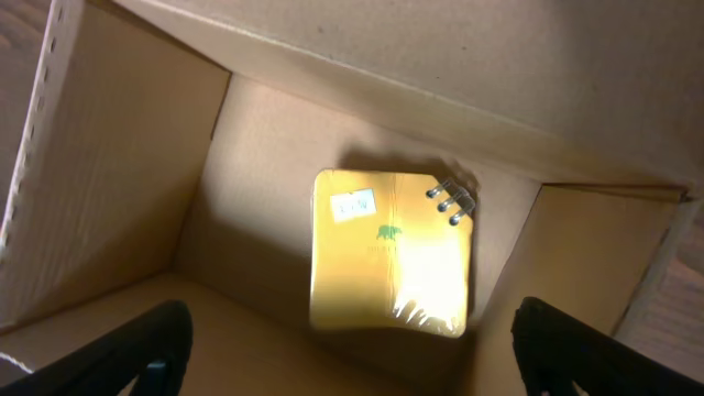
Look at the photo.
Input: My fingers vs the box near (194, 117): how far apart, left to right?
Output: It's 0.084 meters to the left.
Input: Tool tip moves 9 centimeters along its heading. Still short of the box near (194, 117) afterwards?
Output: yes
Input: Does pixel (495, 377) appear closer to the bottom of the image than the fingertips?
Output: Yes.
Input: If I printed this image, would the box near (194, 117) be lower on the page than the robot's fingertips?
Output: No.
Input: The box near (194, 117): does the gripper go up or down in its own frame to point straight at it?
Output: It's up in the gripper's frame.
